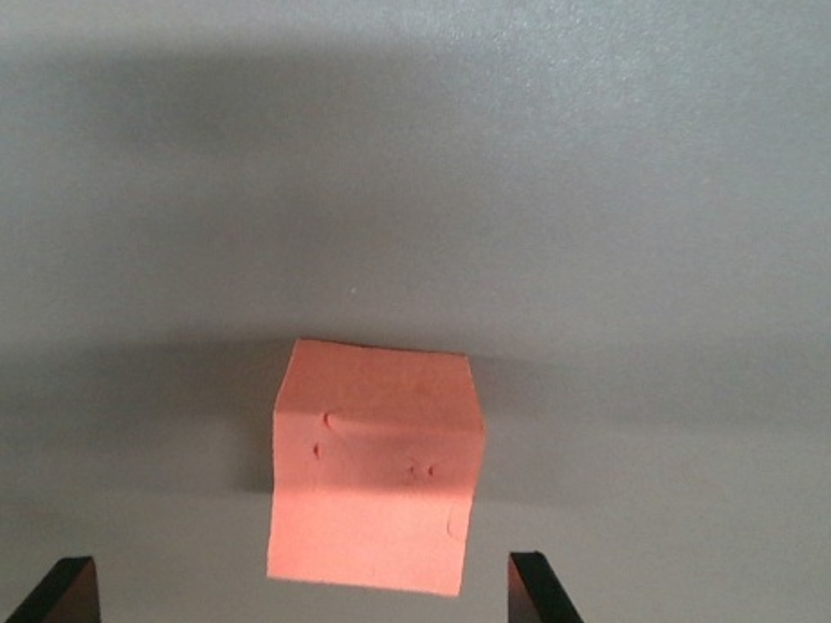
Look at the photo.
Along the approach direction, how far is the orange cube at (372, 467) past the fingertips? Approximately 2.1 inches.
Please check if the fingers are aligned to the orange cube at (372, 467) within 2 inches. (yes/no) Yes.
